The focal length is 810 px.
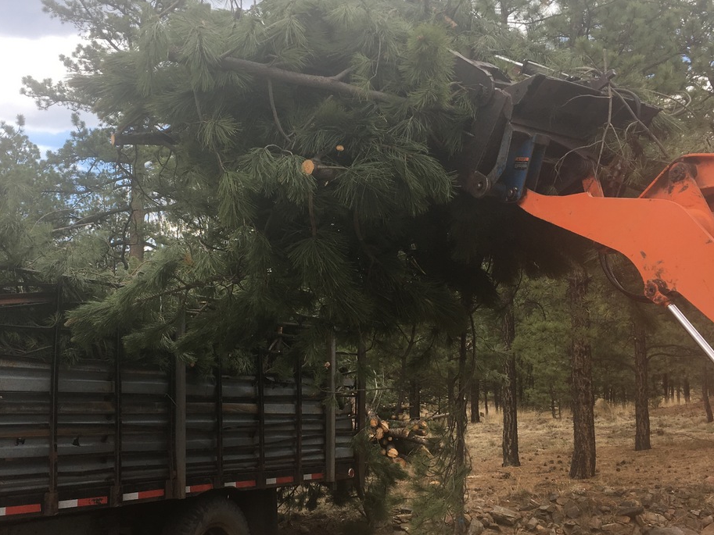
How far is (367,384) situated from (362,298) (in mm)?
3825

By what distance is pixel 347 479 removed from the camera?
8438 mm

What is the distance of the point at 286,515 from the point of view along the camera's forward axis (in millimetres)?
9844

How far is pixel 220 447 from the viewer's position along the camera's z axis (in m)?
6.71

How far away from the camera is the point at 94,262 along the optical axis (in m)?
6.31

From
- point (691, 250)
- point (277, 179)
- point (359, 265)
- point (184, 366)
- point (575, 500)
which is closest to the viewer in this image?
point (691, 250)

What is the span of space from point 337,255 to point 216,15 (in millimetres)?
1566

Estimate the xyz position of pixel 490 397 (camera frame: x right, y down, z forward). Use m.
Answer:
(6.66, 6.54, 40.70)

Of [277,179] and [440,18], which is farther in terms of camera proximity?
[440,18]

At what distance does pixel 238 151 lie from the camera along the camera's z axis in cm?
478

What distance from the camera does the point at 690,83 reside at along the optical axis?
1142cm

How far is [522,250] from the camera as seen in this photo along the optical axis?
5.73 m

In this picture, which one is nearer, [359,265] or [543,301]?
[359,265]

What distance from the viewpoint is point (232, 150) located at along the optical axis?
475 centimetres

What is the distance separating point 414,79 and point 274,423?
3.94 meters

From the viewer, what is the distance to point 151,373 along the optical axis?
630 cm

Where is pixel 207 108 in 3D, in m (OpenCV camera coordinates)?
(-0.86, -0.92, 4.68)

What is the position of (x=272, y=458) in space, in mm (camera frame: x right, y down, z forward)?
(-775, 1752, 7322)

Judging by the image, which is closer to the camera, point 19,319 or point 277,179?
point 277,179

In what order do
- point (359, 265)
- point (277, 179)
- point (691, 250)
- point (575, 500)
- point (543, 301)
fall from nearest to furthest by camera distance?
point (691, 250) < point (277, 179) < point (359, 265) < point (575, 500) < point (543, 301)

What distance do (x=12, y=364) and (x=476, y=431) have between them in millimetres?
21652

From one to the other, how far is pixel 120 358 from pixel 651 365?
17.6 m

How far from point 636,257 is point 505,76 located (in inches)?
67.1
